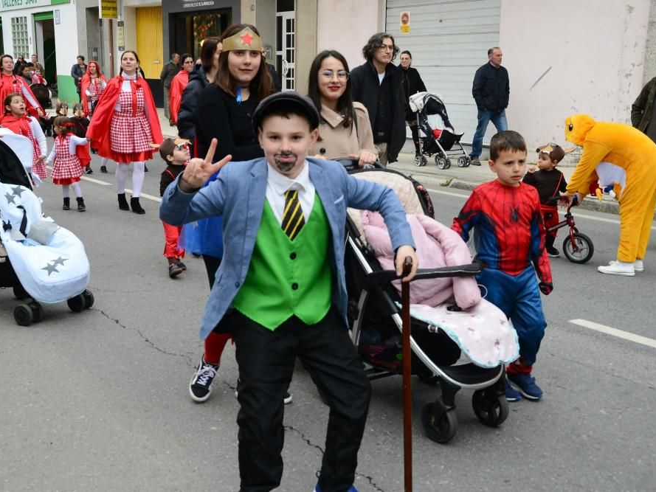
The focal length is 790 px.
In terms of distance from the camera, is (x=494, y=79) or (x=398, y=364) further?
(x=494, y=79)

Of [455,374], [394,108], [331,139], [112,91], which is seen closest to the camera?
[455,374]

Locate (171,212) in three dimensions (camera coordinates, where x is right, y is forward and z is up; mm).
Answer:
(-567, 2857, 123)

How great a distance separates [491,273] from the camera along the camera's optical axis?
4111 mm

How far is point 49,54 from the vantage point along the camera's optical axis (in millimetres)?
35585

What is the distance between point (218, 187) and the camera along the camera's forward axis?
2.98 meters

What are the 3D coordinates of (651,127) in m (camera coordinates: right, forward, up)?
(3.37, 8.25, 1.23)

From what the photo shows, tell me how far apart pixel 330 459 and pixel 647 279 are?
4.96 metres

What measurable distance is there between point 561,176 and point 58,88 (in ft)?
99.8

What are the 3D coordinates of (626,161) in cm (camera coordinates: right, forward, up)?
(267, 710, 76)

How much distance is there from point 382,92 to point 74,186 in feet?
16.5

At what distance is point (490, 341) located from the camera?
363 cm

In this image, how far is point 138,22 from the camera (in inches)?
1181

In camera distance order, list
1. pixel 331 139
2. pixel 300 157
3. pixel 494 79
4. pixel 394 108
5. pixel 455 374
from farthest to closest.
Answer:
pixel 494 79
pixel 394 108
pixel 331 139
pixel 455 374
pixel 300 157

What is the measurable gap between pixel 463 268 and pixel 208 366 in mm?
1478

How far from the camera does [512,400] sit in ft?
13.9

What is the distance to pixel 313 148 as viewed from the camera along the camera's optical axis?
468 cm

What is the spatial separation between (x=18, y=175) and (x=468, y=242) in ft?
11.6

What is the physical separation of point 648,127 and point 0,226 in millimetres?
6363

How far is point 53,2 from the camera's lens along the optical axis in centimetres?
3300

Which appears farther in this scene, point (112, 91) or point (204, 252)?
point (112, 91)

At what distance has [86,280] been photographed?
5.63m

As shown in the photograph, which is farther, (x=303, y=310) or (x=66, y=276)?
(x=66, y=276)
